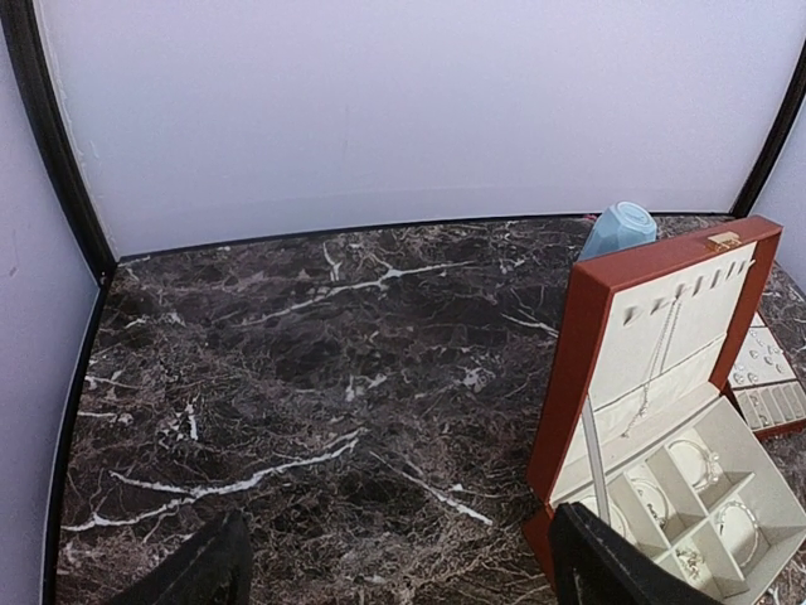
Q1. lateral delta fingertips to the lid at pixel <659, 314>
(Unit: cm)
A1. right: 16.5

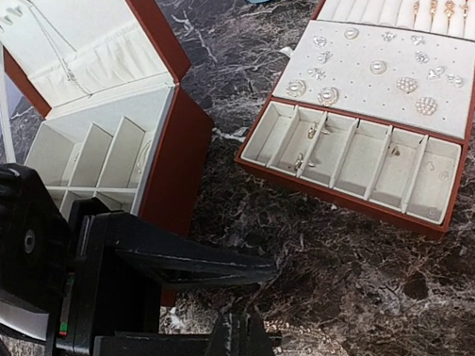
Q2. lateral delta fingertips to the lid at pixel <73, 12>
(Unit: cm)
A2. left: 15.0

